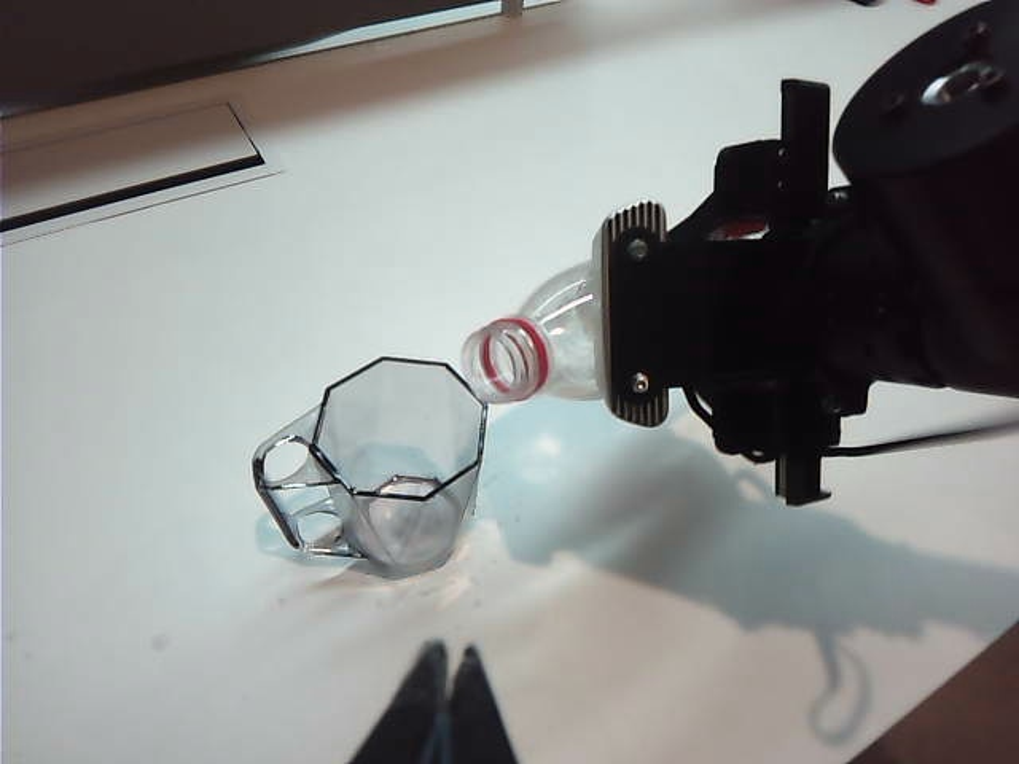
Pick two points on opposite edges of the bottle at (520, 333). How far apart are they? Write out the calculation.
Real size ≈ 5.0 cm
Opposite edges: (470, 335), (601, 330)
Apparent size = √((601 − 470)² + (335 − 330)²) = 131 px
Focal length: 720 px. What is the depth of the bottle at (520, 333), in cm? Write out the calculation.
Distance = focal length × real size / apparent size = 720 × 5.0 / 131 = 27.5 cm
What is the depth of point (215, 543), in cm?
39.7
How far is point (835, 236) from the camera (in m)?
0.256
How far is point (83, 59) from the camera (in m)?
0.582
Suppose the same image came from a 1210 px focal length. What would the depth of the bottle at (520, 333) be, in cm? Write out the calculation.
Distance = focal length × real size / apparent size = 1210 × 5.0 / 131 = 46.2 cm
